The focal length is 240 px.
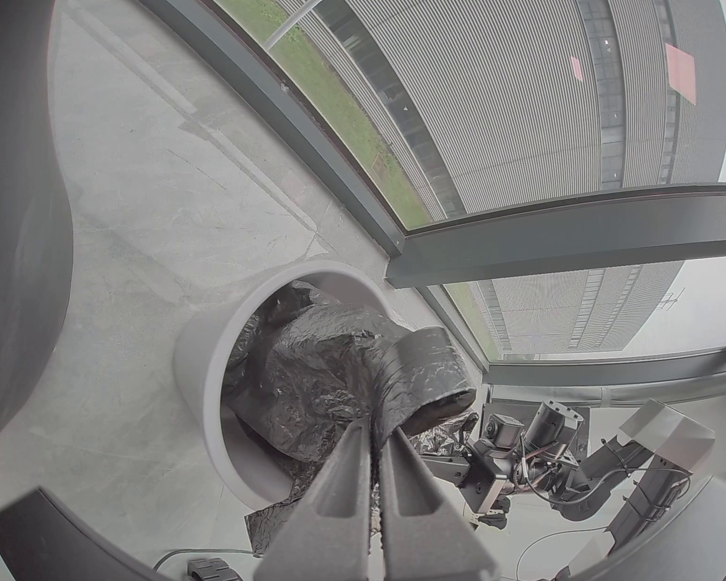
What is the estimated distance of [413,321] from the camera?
797mm

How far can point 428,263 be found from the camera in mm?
633

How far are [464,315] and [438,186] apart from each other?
685mm

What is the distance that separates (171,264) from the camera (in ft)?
0.891

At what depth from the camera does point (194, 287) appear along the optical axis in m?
0.295

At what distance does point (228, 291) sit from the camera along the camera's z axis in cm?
33.6

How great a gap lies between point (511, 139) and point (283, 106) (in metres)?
0.457

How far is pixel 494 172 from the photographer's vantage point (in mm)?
477

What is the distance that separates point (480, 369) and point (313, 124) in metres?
1.720

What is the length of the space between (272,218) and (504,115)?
0.486m

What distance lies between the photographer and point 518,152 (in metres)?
0.416

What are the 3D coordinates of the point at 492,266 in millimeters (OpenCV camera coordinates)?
(308, -58, 530)

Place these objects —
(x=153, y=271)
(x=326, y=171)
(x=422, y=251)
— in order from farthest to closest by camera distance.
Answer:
1. (x=422, y=251)
2. (x=326, y=171)
3. (x=153, y=271)

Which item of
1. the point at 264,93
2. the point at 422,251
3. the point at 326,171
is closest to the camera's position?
the point at 264,93

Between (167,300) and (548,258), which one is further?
(548,258)

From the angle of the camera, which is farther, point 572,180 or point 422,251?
point 422,251

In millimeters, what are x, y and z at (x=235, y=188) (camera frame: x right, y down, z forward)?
(-208, -166, 350)

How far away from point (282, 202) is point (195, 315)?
0.250 meters

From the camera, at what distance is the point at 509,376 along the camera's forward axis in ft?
5.454

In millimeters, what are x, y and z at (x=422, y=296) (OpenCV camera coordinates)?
(213, 23, 857)

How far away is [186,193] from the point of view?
28.7 cm

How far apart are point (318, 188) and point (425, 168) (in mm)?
254
